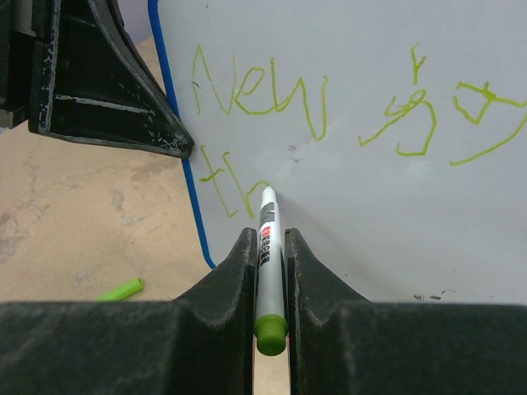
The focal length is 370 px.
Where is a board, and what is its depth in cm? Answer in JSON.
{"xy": [420, 107], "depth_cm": 17.4}
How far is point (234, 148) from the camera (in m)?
0.224
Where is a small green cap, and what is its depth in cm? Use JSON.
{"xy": [270, 325], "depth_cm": 9.7}
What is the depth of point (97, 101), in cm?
19.7
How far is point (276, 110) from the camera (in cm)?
20.1
